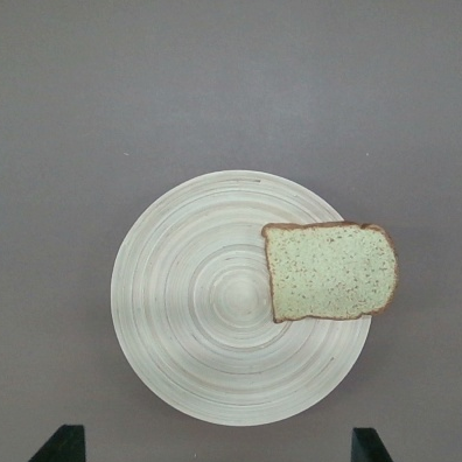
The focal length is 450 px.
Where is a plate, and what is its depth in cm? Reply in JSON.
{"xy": [200, 308], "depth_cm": 54.3}
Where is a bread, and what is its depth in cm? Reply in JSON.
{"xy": [330, 273], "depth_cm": 49.5}
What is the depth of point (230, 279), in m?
0.538
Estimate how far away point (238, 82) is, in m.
0.508
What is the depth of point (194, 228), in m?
0.518
